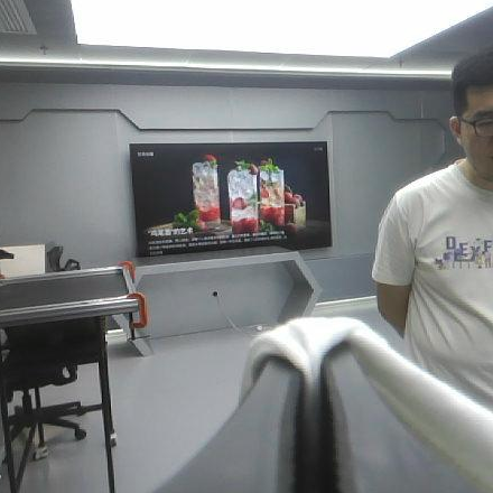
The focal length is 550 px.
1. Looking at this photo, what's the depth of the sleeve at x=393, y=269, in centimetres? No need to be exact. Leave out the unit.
125
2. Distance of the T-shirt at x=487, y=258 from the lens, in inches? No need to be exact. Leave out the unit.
44
